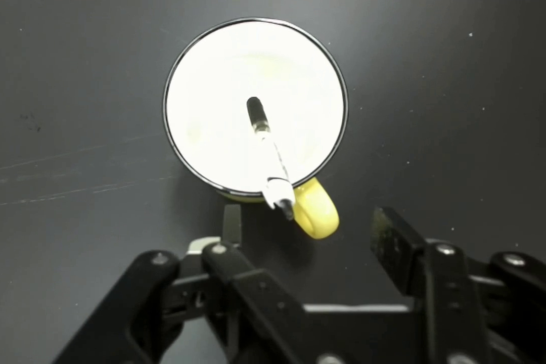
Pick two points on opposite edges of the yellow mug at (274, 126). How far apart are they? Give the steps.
True size ≈ 9.1 cm
Endpoints: (163, 118), (343, 132)
Apparent size = √((343 - 163)² + (132 - 118)²) = 181 px
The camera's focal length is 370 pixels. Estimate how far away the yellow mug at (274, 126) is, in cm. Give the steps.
Depth = focal length × true size / apparent size = 370 × 9.1 / 181 = 18.6 cm
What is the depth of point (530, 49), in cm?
28.4
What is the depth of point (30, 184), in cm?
27.1
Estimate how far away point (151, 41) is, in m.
0.286
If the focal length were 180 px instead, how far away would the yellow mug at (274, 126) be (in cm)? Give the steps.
Depth = focal length × true size / apparent size = 180 × 9.1 / 181 = 9.0 cm
